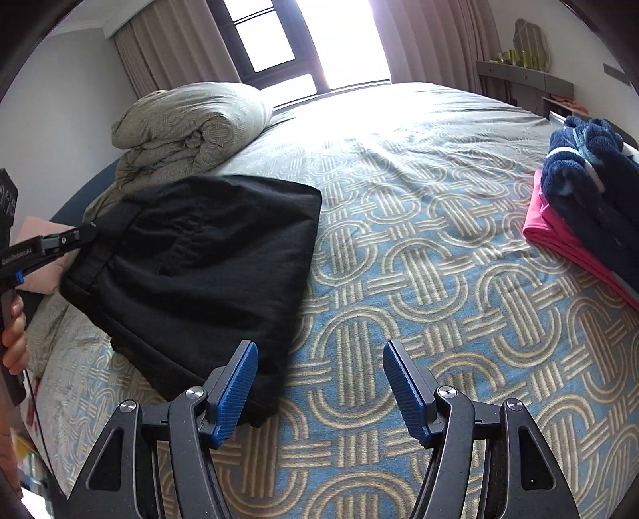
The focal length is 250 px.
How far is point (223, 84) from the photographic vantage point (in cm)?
72.4

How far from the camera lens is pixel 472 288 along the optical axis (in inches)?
6.63

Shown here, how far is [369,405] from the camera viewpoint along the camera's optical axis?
139 millimetres

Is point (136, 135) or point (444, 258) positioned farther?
point (136, 135)

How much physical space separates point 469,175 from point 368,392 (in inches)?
11.84

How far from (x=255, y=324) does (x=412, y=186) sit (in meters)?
0.250

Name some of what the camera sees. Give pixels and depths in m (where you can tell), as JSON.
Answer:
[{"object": "pants", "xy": [208, 272]}, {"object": "bedspread", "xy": [439, 280], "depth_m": 0.185}]

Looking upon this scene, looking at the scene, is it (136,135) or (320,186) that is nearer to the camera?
(320,186)

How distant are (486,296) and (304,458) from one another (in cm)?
17.3

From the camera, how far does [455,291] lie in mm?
173

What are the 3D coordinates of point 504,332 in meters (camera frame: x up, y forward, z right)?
(-0.037, 0.136, 0.127)

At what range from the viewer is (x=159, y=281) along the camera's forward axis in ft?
0.595

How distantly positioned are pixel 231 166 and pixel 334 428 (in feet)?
2.354

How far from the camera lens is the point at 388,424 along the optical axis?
0.127m

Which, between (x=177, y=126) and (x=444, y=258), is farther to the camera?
(x=177, y=126)

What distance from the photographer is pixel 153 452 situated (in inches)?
2.16

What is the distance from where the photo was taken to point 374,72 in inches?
65.82

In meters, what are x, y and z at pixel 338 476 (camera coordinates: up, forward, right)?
(-0.116, 0.111, 0.009)
